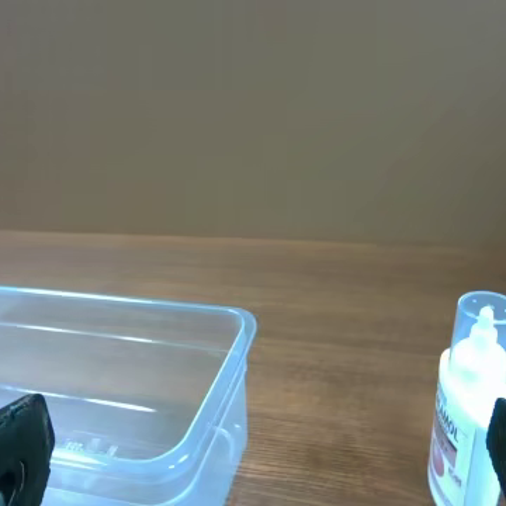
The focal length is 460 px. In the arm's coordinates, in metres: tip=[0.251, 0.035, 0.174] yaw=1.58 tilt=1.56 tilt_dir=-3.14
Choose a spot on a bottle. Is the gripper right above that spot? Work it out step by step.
Bottle: at (475, 360)
Where the gripper would land: below the picture
Offset right in the picture ~ 0.092 m
Offset up in the picture ~ 0.109 m
Picture right, in the arm's axes = (cos(yaw), sin(yaw)) = (cos(1.58), sin(1.58)) = (-0.009, 1.000)
Picture up, in the arm's axes = (-sin(yaw), cos(yaw)) = (-1.000, -0.009)
Move = offset right * picture right + offset up * picture up = 0.092 * (-0.009, 1.000) + 0.109 * (-1.000, -0.009) = (-0.110, 0.091) m
Goal = tip + move = (0.251, 0.035) + (-0.110, 0.091) = (0.141, 0.126) m
Length of the move = sqrt((-0.110)**2 + 0.091**2) = 0.143 m
Lined up (within 0.02 m)? 0.143 >= 0.02, so no
